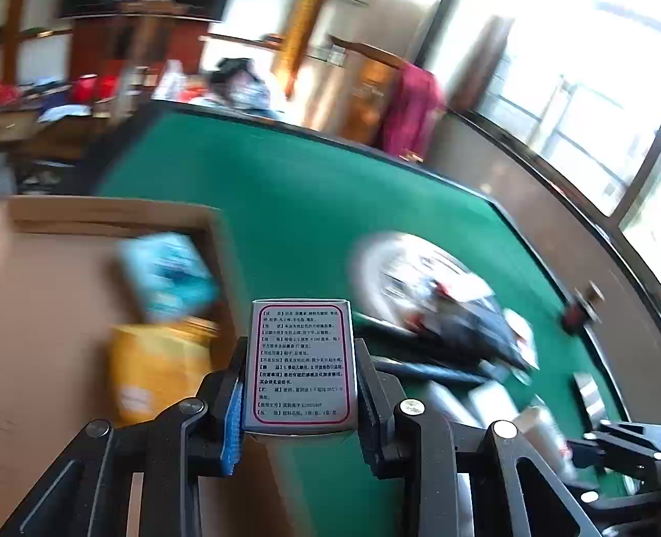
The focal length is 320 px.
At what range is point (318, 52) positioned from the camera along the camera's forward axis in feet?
5.79

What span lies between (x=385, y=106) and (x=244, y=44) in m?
1.22

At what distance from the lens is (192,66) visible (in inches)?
65.50

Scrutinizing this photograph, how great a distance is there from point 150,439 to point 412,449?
2.53 inches

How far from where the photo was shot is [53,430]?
4.23 inches

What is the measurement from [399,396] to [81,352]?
0.19m

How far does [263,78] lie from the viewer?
1.55 metres

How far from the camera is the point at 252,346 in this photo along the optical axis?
95 mm

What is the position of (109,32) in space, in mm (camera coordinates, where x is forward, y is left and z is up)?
(1295, 1431, 1629)

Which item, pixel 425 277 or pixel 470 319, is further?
pixel 425 277

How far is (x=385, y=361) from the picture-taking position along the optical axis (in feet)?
0.80

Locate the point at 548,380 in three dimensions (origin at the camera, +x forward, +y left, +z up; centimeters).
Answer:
(32.9, -29.5, -14.4)

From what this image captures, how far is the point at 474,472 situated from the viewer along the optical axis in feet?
0.21

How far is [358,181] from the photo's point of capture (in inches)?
20.59

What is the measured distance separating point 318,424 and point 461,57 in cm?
226.3

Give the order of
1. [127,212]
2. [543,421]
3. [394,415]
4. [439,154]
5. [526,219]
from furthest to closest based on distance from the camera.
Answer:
[439,154] > [526,219] > [127,212] > [543,421] > [394,415]

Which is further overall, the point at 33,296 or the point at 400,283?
the point at 400,283
